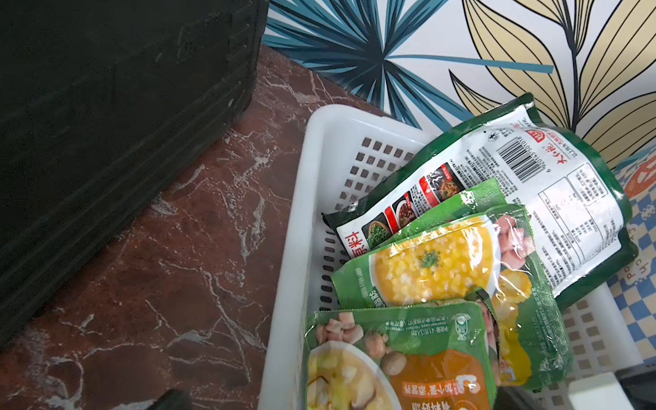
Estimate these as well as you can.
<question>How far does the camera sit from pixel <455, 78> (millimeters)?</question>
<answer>455 millimeters</answer>
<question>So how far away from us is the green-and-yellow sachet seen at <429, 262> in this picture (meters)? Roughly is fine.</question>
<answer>0.24 meters</answer>
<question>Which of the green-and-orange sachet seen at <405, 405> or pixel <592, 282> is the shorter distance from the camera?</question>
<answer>The green-and-orange sachet seen at <405, 405></answer>
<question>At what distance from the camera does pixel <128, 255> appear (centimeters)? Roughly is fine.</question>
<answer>25 centimeters</answer>
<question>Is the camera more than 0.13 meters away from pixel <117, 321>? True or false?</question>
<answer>True</answer>
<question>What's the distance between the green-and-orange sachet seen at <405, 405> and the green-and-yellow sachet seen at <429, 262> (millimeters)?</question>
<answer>93 millimeters</answer>
